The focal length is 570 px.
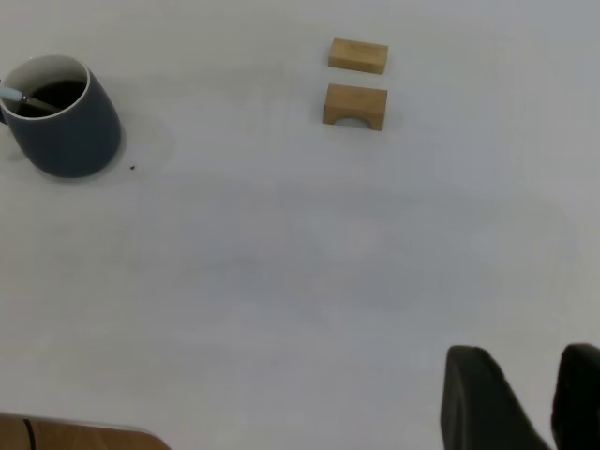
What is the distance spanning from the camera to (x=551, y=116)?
59.4 centimetres

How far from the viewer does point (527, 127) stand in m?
0.587

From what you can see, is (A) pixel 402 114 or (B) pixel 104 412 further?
(A) pixel 402 114

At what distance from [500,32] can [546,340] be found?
0.361m

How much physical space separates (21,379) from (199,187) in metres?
0.223

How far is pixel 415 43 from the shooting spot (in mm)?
642

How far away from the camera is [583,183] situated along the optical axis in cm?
55.5

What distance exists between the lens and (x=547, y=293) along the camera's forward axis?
0.500 m

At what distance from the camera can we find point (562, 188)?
55.2 cm

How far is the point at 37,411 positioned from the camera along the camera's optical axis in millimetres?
450

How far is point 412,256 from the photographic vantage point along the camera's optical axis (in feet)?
1.694

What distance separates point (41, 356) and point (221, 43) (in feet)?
1.236

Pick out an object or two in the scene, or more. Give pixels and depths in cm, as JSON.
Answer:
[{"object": "cup", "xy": [71, 130], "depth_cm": 50.6}]

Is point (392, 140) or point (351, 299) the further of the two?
point (392, 140)

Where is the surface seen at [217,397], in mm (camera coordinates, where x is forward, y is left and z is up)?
(456, 63, -133)

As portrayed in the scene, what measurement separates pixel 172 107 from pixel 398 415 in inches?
14.77

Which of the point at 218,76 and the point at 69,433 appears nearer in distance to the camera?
the point at 69,433

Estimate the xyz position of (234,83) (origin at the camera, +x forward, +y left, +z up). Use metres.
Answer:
(0.612, 0.065, 0.157)
